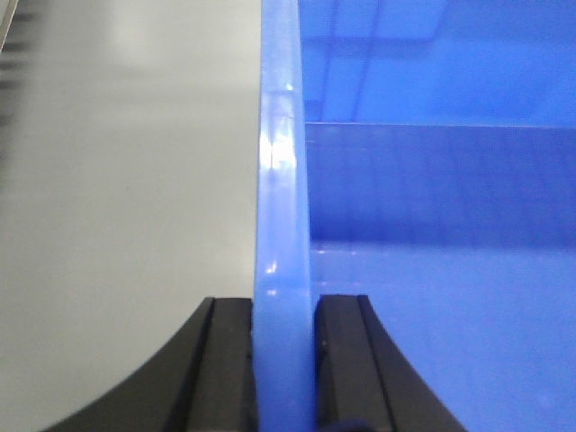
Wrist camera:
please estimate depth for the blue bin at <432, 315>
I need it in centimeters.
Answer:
Roughly 27.0cm.
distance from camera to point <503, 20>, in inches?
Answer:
The depth is 10.6in.
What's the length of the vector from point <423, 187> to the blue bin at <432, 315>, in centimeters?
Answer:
Roughly 9.3cm.
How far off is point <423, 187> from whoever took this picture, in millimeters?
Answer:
319mm, roughly.
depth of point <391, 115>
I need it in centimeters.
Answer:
The camera is 31.5cm from point <391, 115>.
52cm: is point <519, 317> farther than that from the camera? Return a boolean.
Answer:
false
